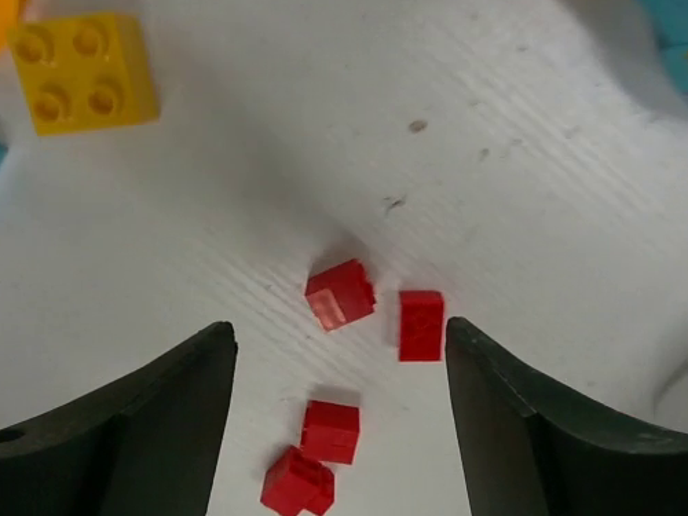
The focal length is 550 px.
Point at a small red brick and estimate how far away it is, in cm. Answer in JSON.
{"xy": [421, 308], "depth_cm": 19.2}
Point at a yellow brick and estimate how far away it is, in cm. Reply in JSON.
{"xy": [83, 65], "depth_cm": 15.4}
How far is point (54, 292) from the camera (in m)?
0.20
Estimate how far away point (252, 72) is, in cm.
17.3
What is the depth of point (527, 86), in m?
0.18
